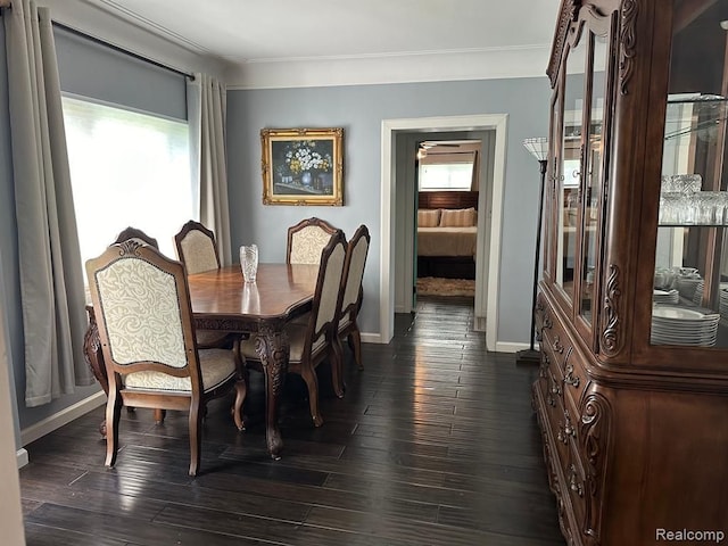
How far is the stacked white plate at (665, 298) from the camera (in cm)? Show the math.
Opposite edges: (652, 298), (679, 298)
Physical size ~ 7.3 cm
Size in pixels = 679 - 652 = 27 px
Focal length ~ 490 px
Depth = focal length * physical size / size in pixels = 490 * 7.3 / 27 = 132.5 cm
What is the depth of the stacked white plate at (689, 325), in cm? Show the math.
Opposite edges: (650, 324), (718, 329)
Physical size ~ 18.4 cm
Size in pixels = sqrt((718 - 650)**2 + (329 - 324)**2) = 68 px
Depth = focal length * physical size / size in pixels = 490 * 18.4 / 68 = 132.6 cm
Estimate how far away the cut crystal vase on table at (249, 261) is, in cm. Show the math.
Opposite edges: (249, 245), (249, 283)
Physical size ~ 25.1 cm
Size in pixels = 283 - 245 = 38 px
Depth = focal length * physical size / size in pixels = 490 * 25.1 / 38 = 323.7 cm
